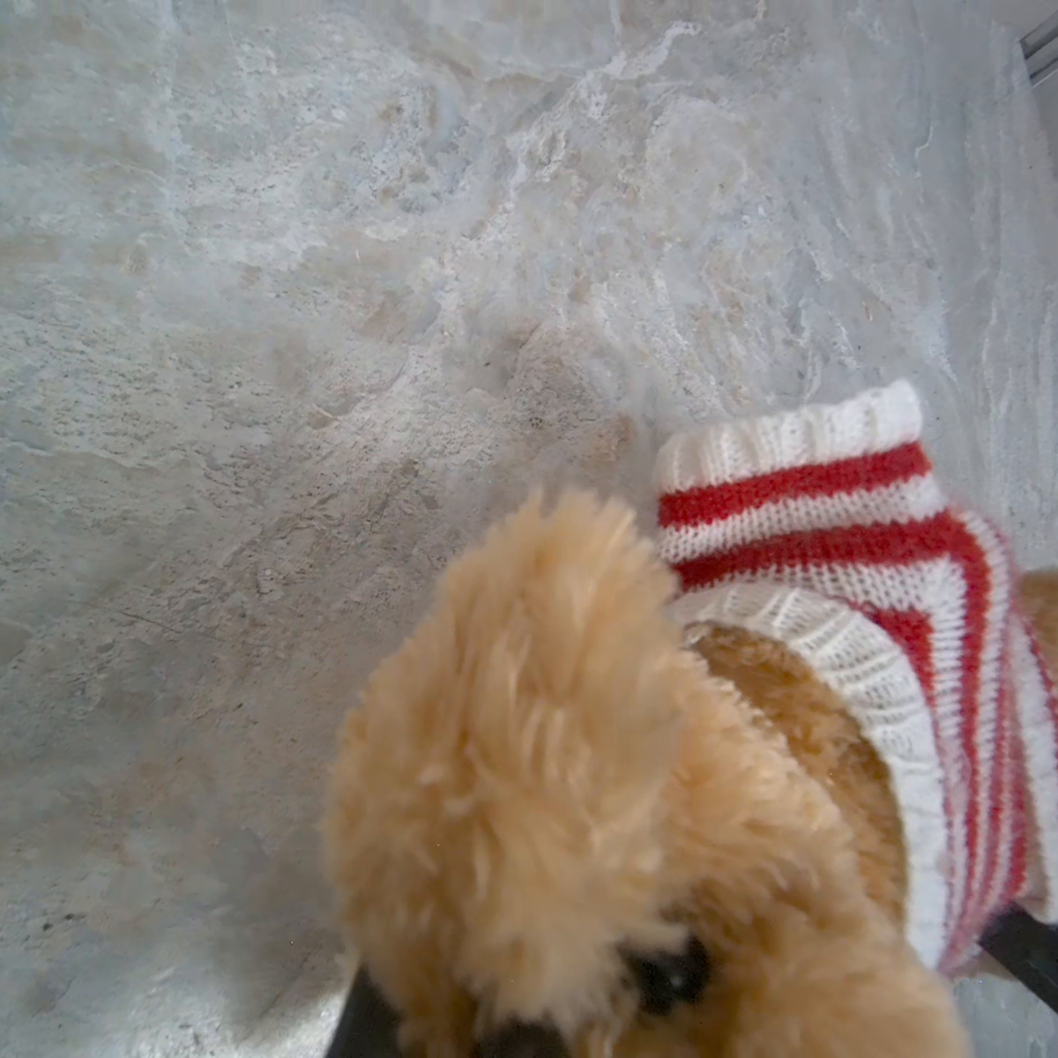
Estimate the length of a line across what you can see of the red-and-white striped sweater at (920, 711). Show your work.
Real span ≈ 14.0 cm
Endpoints: (744, 420), (1048, 921)
Span in the image = √((1048 - 744)² + (921 - 420)²) = 586 px
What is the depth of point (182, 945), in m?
0.157
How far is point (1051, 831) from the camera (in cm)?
13.6
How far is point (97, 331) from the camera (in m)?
0.173
